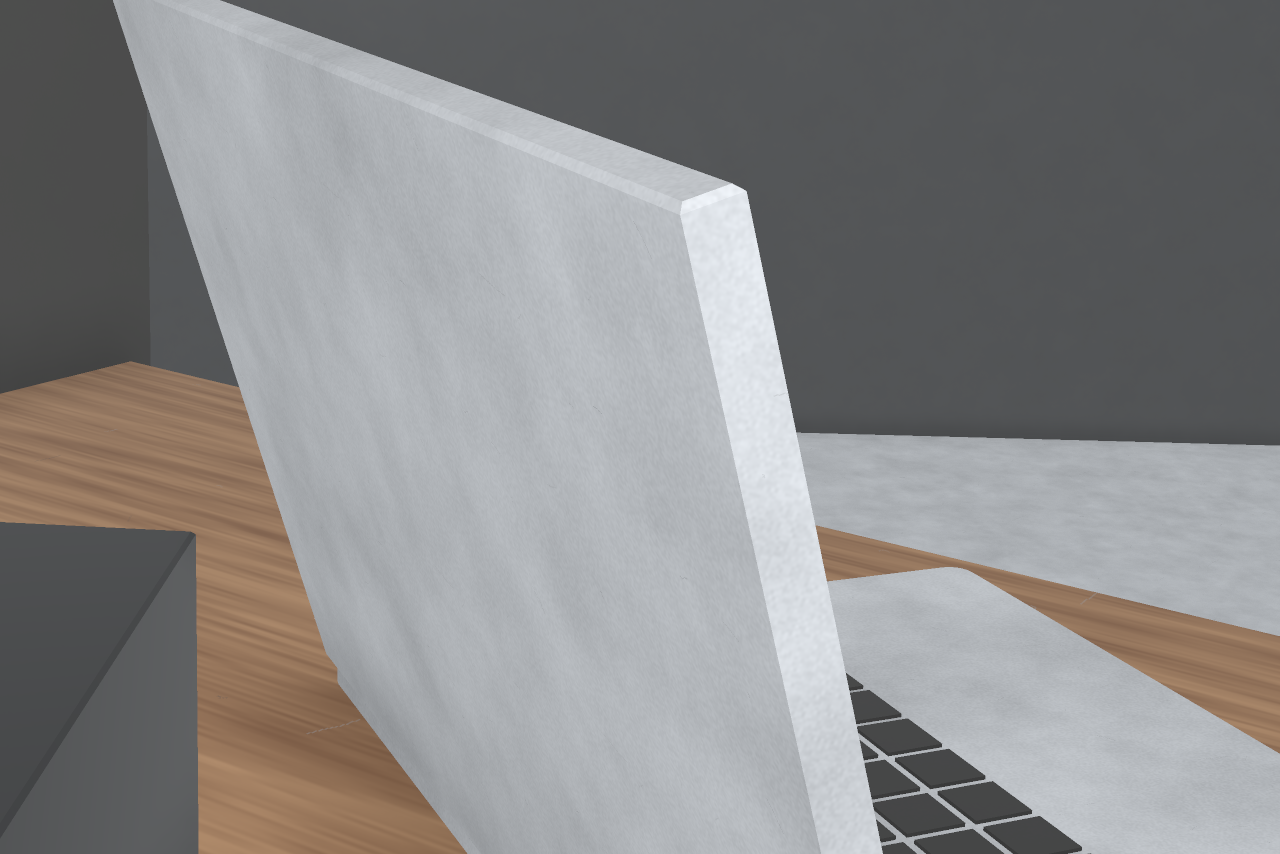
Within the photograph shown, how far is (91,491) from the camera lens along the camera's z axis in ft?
2.259

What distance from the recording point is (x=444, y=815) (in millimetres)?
464

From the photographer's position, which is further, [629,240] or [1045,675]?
[1045,675]

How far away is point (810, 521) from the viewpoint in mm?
221

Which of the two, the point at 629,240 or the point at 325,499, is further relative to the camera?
the point at 325,499

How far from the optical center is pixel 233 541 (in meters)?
0.648

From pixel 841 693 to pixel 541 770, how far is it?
135 mm

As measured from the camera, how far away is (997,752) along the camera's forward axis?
49.5 centimetres

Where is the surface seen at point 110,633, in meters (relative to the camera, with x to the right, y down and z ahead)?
(-0.096, 0.037, 0.355)

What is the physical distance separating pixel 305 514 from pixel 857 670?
6.27 inches

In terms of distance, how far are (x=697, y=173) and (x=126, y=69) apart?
2.177ft

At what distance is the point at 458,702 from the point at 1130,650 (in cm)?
27.2

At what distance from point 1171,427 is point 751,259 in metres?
3.162

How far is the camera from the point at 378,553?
420 mm

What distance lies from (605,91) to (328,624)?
8.372 ft

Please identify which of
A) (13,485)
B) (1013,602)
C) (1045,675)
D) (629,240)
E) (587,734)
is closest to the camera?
(629,240)

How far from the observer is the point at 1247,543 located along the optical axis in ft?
9.102

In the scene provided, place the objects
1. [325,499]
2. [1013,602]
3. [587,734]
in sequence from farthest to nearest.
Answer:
1. [1013,602]
2. [325,499]
3. [587,734]

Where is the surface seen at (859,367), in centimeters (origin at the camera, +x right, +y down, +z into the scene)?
(35.5, -9.6, 317.0)

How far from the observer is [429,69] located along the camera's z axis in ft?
9.759

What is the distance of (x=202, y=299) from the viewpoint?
9.981 feet

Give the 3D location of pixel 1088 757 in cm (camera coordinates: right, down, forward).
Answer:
(11.3, 8.3, 49.6)
